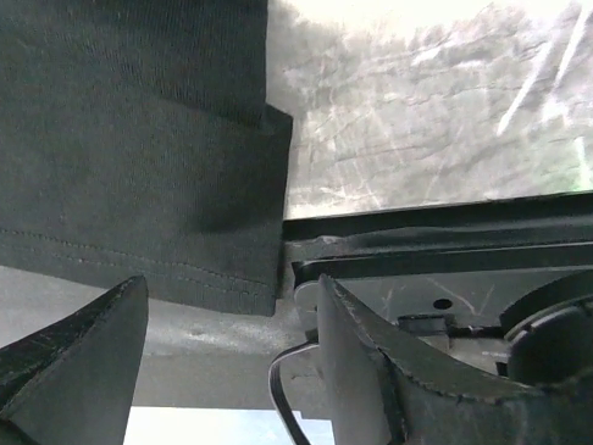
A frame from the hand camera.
Query: Going 20mm along the direction the fingers point: short of the black cloth at [60, 116] still?
A) No
B) Yes
Result: B
Query: Please report the left/right offset of the black cloth at [60, 116] from the gripper.
A) 52mm to the left
B) 52mm to the right
Result: A
